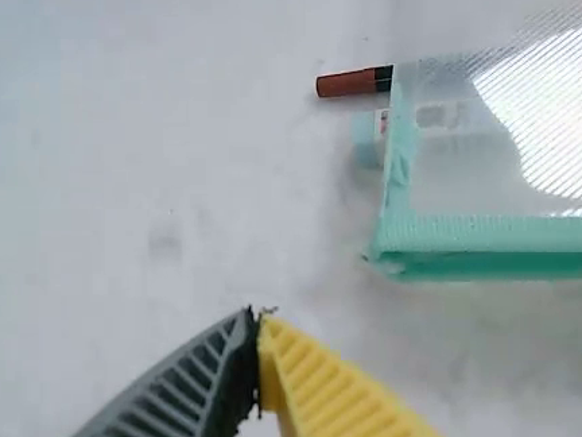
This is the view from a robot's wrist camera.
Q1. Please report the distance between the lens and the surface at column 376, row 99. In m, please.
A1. 0.256 meters

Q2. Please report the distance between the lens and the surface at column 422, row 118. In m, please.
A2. 0.241 meters

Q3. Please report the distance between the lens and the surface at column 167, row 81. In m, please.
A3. 0.314 meters

